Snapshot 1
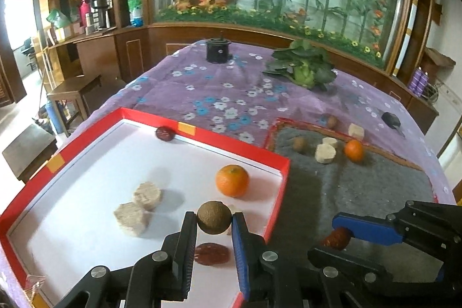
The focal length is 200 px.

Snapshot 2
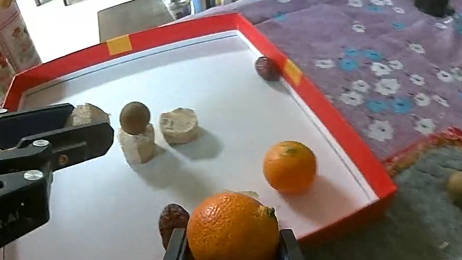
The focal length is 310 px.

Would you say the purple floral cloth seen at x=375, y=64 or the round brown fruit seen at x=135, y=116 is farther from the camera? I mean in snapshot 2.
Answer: The purple floral cloth
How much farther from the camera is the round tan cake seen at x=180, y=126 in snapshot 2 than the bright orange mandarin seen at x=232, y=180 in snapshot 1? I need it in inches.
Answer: 1.2 in
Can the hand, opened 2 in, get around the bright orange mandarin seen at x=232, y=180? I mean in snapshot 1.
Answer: Yes
